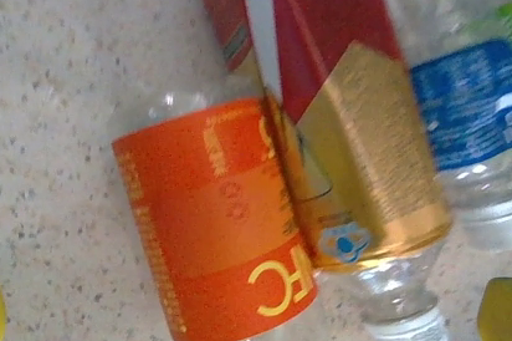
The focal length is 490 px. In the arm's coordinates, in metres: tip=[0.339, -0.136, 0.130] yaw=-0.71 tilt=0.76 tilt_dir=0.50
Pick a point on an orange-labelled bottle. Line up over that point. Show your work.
Orange-labelled bottle: at (215, 242)
Going straight down, the gripper lands at: (171, 272)
Offset right in the picture ≈ 0.013 m
Offset up in the picture ≈ 0.010 m
Picture right, in the arm's axes = (cos(yaw), sin(yaw)) = (cos(-0.71), sin(-0.71)) = (0.758, -0.652)
Picture up, in the arm's axes = (-sin(yaw), cos(yaw)) = (0.652, 0.758)
Move = offset right × picture right + offset up × picture up = 0.013 × (0.758, -0.652) + 0.010 × (0.652, 0.758) = (0.016, -0.001) m
Target = tip + move = (0.339, -0.136) + (0.016, -0.001) = (0.355, -0.137) m
Length of the move = √(0.016² + (-0.001)²) = 0.016 m
Lined up before moving (within 0.02 m)? 0.016 < 0.02, so yes
